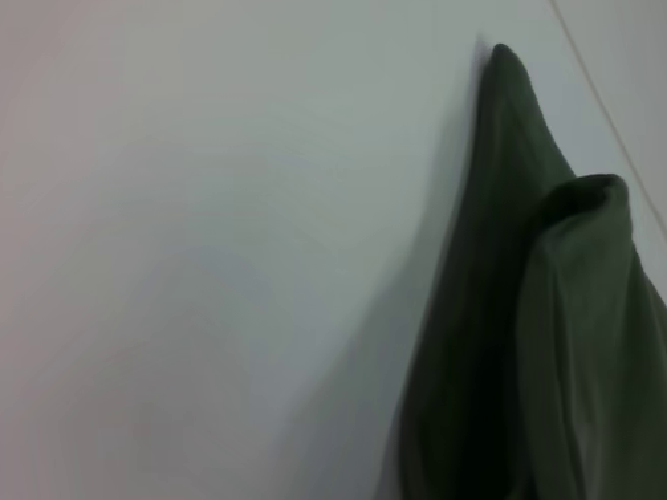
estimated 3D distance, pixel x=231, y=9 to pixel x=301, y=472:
10 cm.
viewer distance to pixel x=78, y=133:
14 cm.
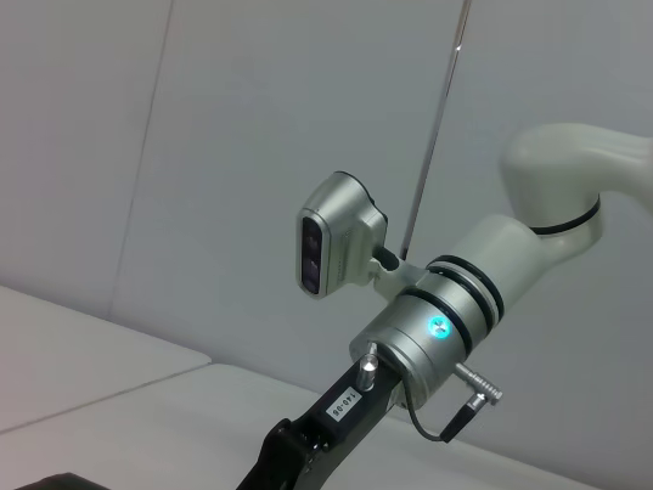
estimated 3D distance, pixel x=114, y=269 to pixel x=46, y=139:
21 cm.
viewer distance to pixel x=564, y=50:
81 cm.
